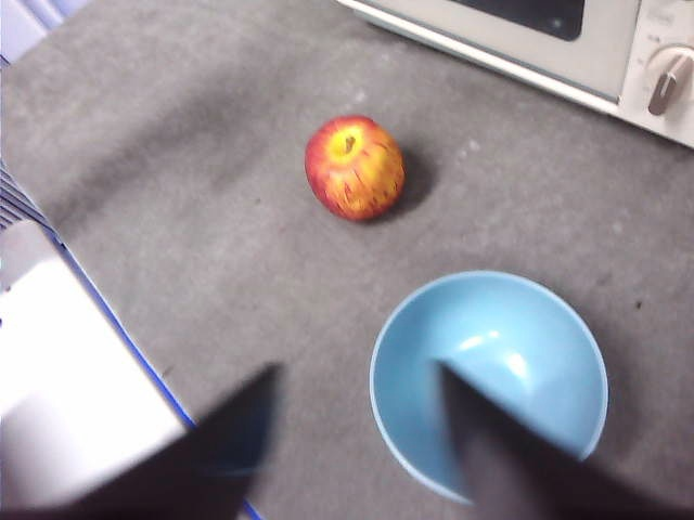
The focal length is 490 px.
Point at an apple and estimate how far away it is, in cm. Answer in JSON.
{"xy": [355, 167], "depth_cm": 34.3}
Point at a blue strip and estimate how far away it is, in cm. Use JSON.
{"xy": [131, 347], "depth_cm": 39.3}
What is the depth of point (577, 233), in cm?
33.6
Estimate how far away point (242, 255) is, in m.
0.407
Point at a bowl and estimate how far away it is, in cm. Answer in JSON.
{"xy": [488, 379], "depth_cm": 30.7}
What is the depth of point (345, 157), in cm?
34.7
